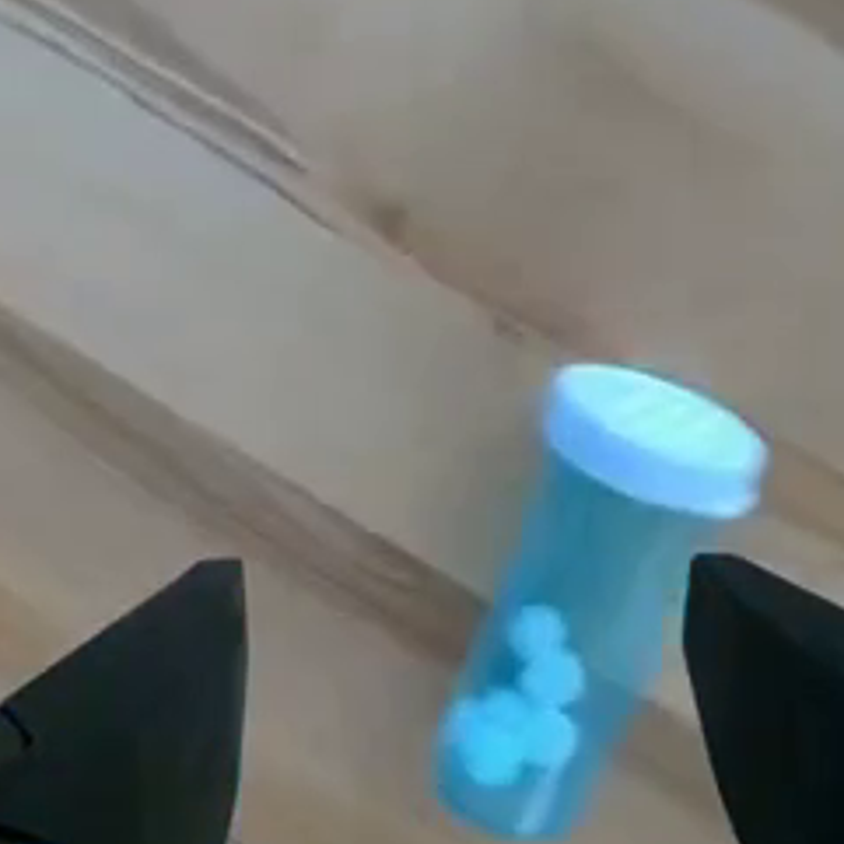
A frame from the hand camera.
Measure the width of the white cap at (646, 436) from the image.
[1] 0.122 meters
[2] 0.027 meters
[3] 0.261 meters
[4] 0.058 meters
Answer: 2
